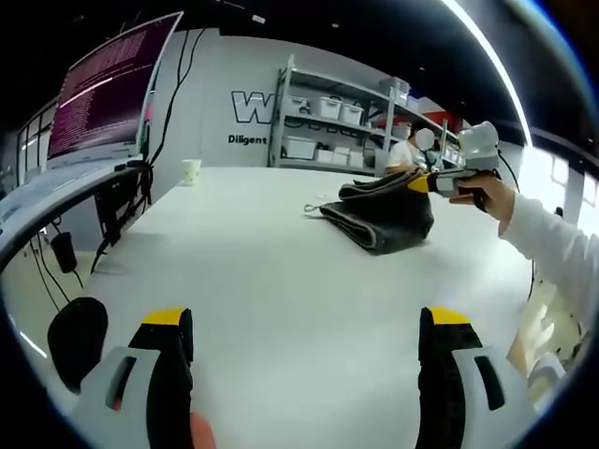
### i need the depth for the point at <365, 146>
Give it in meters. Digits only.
3.06

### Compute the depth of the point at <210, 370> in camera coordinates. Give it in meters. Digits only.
0.10

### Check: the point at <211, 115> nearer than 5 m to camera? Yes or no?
Yes.

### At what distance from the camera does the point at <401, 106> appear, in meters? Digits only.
2.32

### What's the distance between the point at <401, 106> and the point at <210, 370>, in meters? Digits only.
3.29

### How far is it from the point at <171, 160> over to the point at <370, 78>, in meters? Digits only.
3.40

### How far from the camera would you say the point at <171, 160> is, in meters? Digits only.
2.11

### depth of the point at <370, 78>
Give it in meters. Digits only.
2.60

